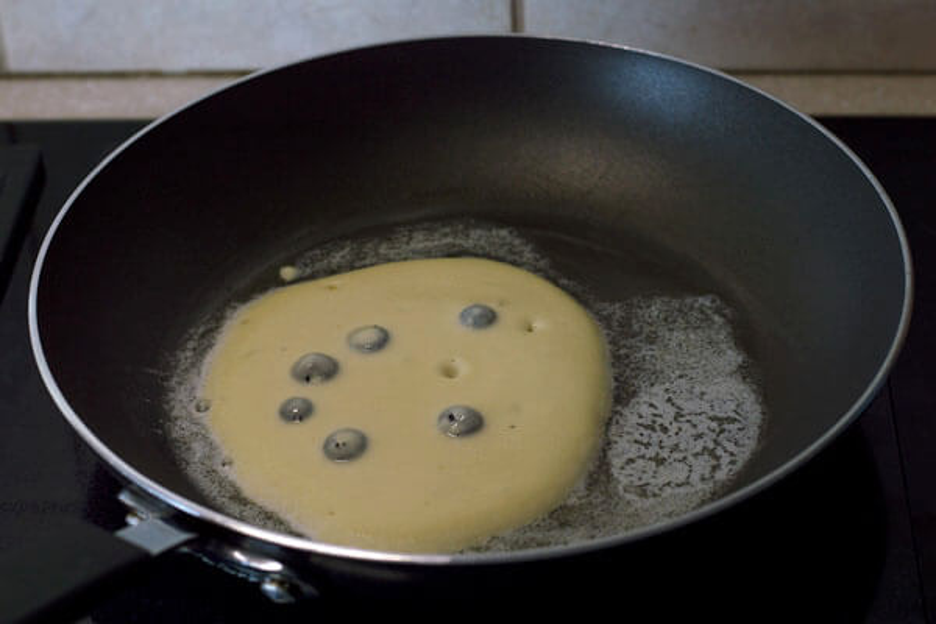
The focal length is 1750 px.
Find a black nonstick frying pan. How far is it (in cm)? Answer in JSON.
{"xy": [476, 163], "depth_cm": 61.6}
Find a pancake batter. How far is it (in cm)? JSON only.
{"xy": [411, 403], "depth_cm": 53.6}
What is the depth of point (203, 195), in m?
0.59
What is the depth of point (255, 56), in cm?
65.8
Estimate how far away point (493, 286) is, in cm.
58.1
